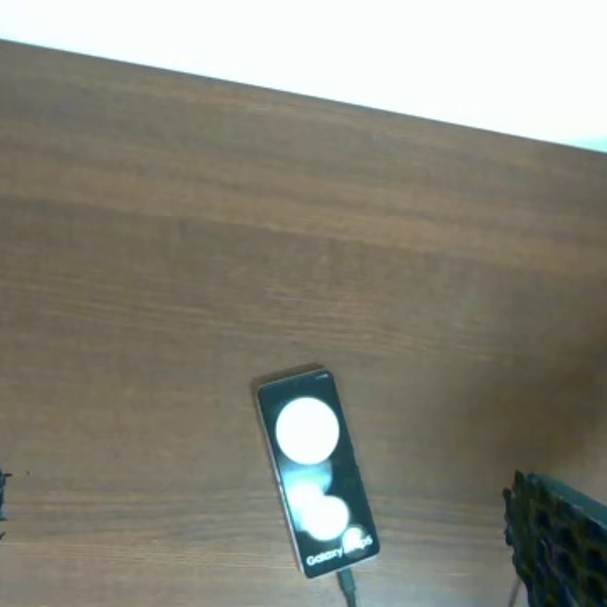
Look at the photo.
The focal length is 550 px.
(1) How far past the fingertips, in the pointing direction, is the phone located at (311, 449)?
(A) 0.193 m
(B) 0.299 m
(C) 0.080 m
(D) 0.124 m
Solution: (B) 0.299 m
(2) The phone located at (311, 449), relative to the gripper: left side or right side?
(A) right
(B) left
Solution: (A) right
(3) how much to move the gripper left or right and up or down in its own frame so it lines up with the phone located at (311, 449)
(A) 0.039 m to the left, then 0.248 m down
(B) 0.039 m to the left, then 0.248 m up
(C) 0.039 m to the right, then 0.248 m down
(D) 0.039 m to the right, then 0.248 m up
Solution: (C) 0.039 m to the right, then 0.248 m down
